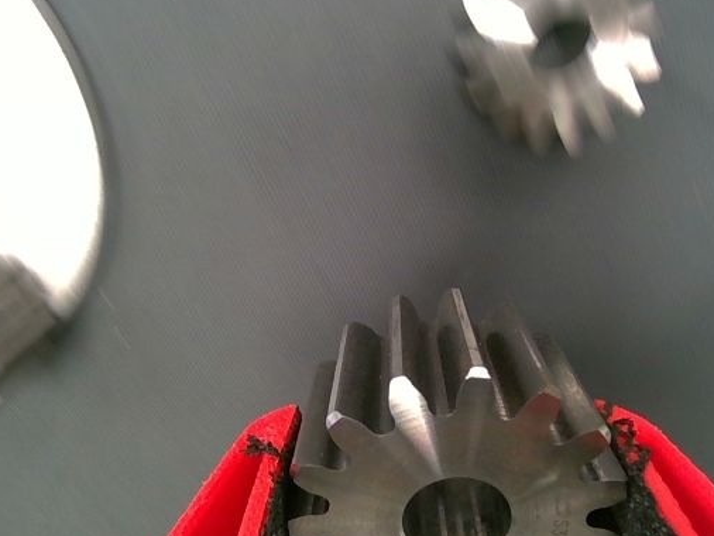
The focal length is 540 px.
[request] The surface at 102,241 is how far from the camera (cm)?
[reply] 15.2 cm
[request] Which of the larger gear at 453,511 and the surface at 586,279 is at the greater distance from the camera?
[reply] The surface at 586,279
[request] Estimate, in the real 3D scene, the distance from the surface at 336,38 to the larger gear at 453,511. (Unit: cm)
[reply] 10.8 cm
